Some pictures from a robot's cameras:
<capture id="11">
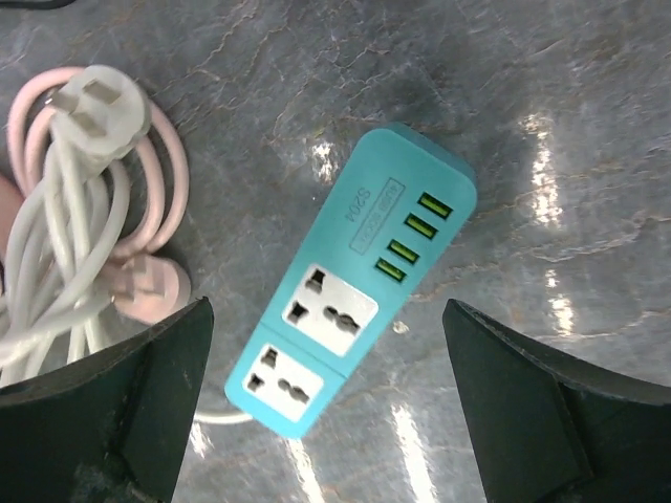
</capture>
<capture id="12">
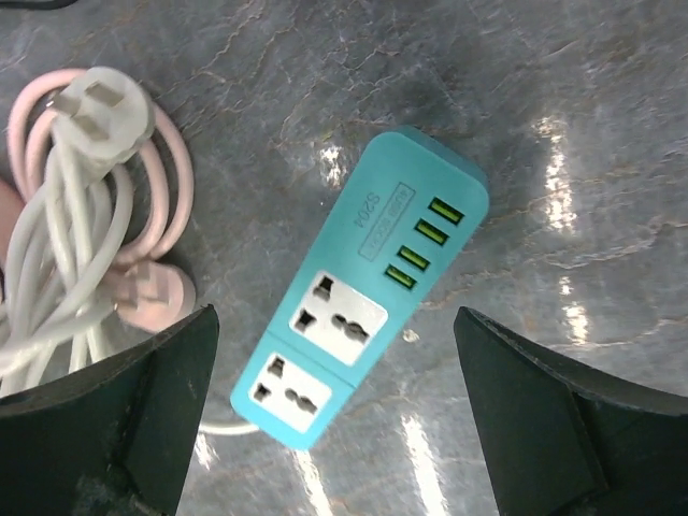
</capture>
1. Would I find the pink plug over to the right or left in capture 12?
Left
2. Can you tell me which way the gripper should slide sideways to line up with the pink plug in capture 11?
Left
